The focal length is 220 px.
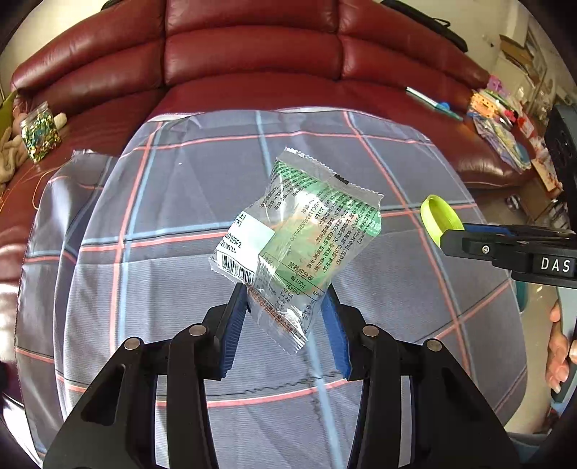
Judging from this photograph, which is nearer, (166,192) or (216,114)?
(166,192)

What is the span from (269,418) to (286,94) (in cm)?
68.1

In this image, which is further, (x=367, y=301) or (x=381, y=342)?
(x=367, y=301)

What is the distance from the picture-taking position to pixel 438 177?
0.999 feet

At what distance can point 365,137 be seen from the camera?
332mm

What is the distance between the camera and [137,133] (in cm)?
29.0

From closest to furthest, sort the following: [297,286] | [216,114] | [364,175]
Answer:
[297,286] < [364,175] < [216,114]

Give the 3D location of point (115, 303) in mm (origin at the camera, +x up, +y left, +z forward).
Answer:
(-63, 153, 155)

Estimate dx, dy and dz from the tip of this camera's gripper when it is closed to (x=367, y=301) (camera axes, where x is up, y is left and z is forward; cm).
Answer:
(-2.5, -7.7, 5.3)

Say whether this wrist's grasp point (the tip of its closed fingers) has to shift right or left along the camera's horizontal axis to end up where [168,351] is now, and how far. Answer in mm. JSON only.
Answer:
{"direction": "left", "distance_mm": 43}

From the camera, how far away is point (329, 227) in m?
0.11

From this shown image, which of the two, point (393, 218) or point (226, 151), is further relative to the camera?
point (226, 151)

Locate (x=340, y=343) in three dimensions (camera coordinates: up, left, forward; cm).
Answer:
(-4.4, -2.3, 7.9)

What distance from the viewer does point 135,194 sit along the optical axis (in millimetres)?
225

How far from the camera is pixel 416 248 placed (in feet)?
0.72

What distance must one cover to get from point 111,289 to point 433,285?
1.076ft

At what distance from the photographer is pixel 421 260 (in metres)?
0.21

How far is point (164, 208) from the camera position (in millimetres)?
218

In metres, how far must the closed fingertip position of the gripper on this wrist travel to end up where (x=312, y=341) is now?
0.06

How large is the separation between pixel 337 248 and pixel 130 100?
0.81 metres

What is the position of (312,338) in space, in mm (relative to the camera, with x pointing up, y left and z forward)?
(-83, -24, 163)

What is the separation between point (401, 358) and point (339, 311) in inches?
1.40

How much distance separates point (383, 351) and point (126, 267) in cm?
21.7

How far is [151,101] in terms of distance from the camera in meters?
0.52

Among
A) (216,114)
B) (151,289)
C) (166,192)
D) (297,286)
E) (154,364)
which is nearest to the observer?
(154,364)

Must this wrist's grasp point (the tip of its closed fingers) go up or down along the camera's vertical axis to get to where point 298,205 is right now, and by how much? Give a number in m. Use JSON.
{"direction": "up", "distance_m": 0.049}

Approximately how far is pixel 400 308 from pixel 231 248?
6.50 inches
